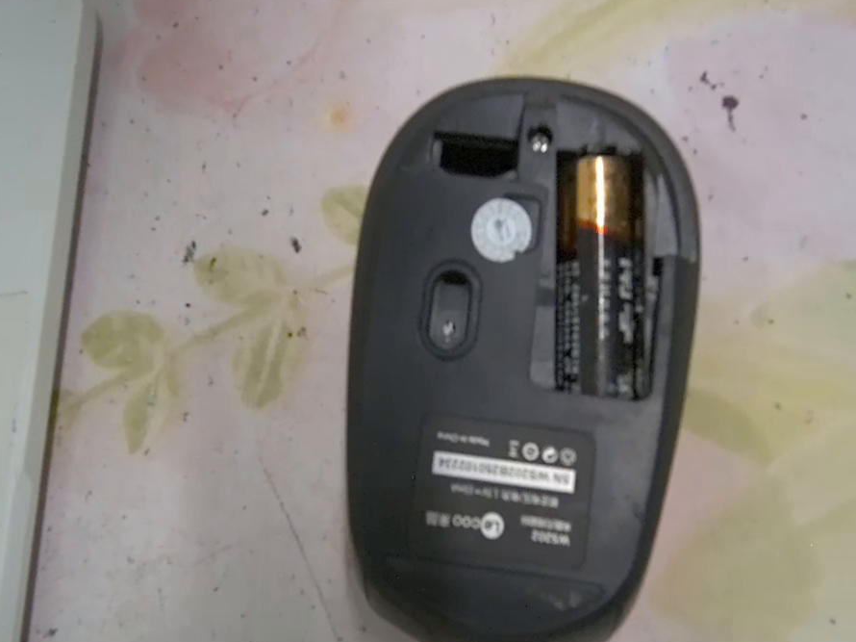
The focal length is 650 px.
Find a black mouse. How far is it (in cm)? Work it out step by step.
Pixel: (528, 236)
Endpoints: (349, 358), (685, 384)
Size in pixels = sqrt((685 - 349)^2 + (384 - 358)^2) = 337 px
Physical size: about 5.6 cm
Distance = focal length * physical size / size in pixels = 650 * 5.6 / 337 = 10.8 cm
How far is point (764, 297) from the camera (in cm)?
13.0
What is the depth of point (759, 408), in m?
0.125
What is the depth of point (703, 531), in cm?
12.2
